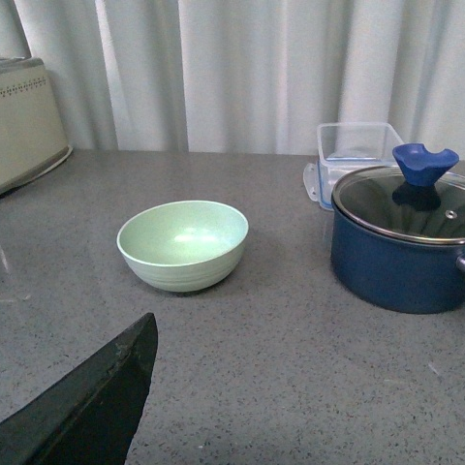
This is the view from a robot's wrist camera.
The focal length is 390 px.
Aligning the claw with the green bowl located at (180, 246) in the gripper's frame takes 123 mm to the left and 170 mm down.
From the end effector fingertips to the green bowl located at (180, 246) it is 378 mm.
